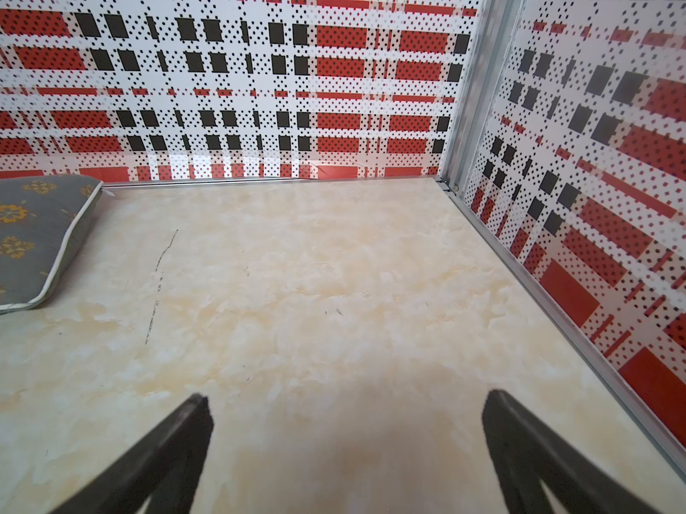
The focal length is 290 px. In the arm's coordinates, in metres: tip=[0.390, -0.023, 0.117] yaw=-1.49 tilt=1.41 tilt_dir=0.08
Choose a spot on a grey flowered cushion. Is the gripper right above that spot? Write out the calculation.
Grey flowered cushion: pixel (8, 229)
Going straight down, the gripper lands: below the picture
Gap right in the picture ~ -0.287 m
Gap up in the picture ~ 0.160 m
Picture right, in the arm's axes = (cos(yaw), sin(yaw)) = (cos(-1.49), sin(-1.49)) = (0.081, -0.997)
Picture up, in the arm's axes = (-sin(yaw), cos(yaw)) = (0.997, 0.081)
Move = gap right * picture right + gap up * picture up = -0.287 * (0.081, -0.997) + 0.160 * (0.997, 0.081) = (0.136, 0.299) m
Target = tip + move = (0.390, -0.023) + (0.136, 0.299) = (0.526, 0.276) m
Length of the move = sqrt(0.136**2 + 0.299**2) = 0.328 m
Lined up (within 0.02 m)? 0.328 >= 0.02, so no
